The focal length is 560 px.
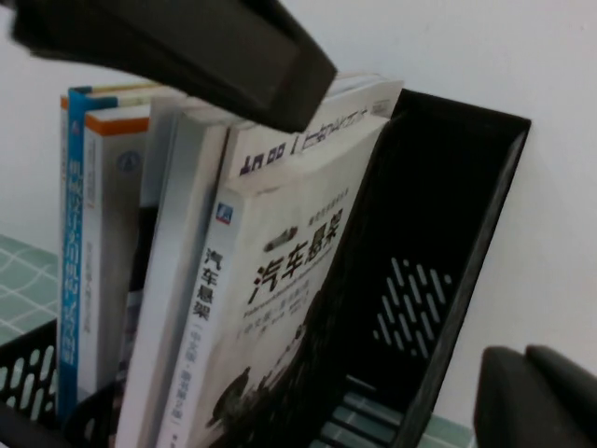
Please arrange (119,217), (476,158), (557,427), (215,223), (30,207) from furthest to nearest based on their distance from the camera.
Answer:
(30,207)
(476,158)
(119,217)
(215,223)
(557,427)

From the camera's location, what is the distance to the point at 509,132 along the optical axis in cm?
41.2

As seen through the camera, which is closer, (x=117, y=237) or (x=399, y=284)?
(x=117, y=237)

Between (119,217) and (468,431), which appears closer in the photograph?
(119,217)

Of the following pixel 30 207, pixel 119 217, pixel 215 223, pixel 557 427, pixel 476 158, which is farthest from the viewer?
pixel 30 207

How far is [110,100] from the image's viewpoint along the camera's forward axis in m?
0.297

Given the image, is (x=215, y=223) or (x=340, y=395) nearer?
(x=215, y=223)

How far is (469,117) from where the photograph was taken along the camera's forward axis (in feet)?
1.381

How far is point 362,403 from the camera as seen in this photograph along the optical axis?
1.667ft

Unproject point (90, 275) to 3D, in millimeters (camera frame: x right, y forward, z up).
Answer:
(-115, 325, -26)

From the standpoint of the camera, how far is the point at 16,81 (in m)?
0.625

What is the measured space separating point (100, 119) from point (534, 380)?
243 mm

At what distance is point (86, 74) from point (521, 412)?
577mm

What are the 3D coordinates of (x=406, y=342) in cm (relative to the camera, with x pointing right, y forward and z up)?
(10.3, 50.5, -10.0)

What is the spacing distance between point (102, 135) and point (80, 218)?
5.7 cm

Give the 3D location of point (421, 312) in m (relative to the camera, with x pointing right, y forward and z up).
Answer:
(0.113, 0.491, -0.071)

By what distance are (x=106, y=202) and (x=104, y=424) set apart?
0.146 m

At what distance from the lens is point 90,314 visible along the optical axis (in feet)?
1.099

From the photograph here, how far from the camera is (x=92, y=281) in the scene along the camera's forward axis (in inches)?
12.81

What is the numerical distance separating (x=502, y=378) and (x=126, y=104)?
0.257m

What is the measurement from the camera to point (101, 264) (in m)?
0.317

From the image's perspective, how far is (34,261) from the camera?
67.2 cm
